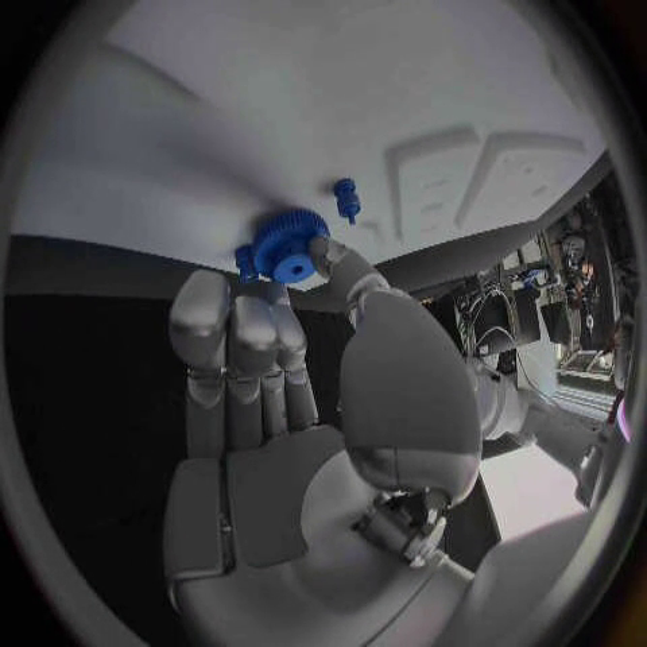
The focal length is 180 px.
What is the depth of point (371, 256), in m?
0.217
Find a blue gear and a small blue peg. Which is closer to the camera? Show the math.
Blue gear: pixel (285, 243), depth ≈ 12.2 cm
Small blue peg: pixel (347, 198), depth ≈ 9.5 cm
Comparison: 9.5 < 12.2
Answer: small blue peg
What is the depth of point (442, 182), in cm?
9.1
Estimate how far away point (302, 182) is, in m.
0.092
